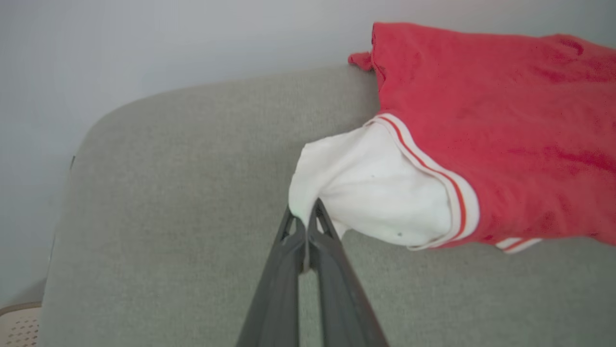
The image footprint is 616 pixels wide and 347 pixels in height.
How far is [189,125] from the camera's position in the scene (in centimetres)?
27.0

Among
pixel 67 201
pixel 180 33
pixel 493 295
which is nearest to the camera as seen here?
pixel 493 295

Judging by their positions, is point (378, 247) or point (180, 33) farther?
point (180, 33)

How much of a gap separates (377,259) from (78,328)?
0.845 feet

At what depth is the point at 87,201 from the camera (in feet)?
0.775

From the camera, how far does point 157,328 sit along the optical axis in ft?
0.588

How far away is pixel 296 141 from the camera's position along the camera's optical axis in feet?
0.811

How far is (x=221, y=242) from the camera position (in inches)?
8.10

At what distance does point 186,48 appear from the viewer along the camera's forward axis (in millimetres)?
357

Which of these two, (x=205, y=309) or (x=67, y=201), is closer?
(x=205, y=309)

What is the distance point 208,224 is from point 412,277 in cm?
18.0

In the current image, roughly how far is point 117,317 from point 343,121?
0.887ft

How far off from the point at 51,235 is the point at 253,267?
216 mm

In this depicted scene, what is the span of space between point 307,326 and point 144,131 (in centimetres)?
26.7

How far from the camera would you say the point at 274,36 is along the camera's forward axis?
1.154ft

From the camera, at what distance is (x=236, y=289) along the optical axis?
18.8cm

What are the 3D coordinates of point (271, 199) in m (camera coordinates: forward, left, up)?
(0.221, 0.033, -0.032)

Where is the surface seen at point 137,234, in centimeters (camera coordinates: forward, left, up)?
(21.5, 15.7, -6.5)

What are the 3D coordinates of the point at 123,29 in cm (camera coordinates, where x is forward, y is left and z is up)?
(32.3, 26.1, 19.3)

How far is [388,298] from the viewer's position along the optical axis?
0.180 meters

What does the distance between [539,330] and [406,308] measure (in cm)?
10.4

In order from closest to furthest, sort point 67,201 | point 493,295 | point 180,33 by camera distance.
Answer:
1. point 493,295
2. point 67,201
3. point 180,33

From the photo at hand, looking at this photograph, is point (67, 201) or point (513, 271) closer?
point (513, 271)
